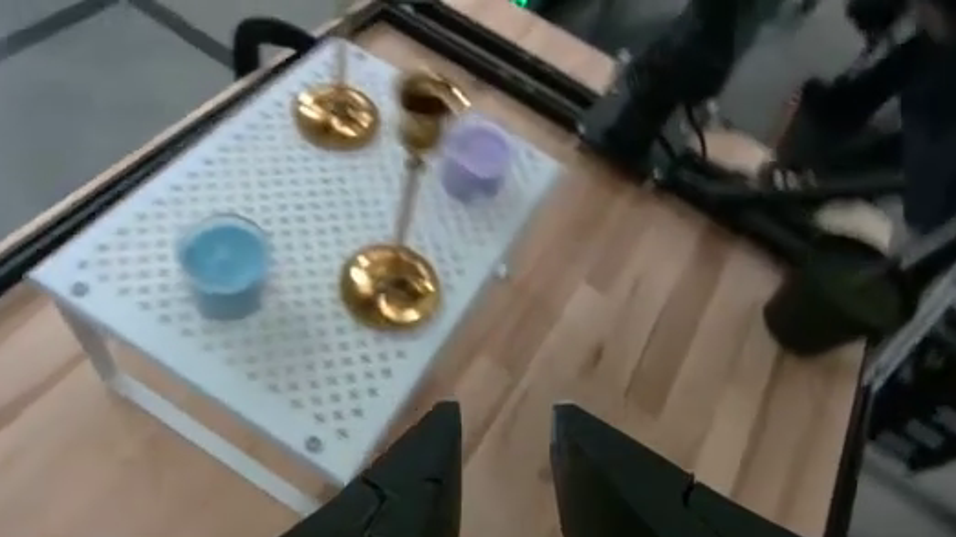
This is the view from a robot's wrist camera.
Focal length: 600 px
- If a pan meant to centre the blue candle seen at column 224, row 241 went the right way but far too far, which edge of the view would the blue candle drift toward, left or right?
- right
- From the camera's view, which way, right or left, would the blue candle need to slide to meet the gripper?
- right
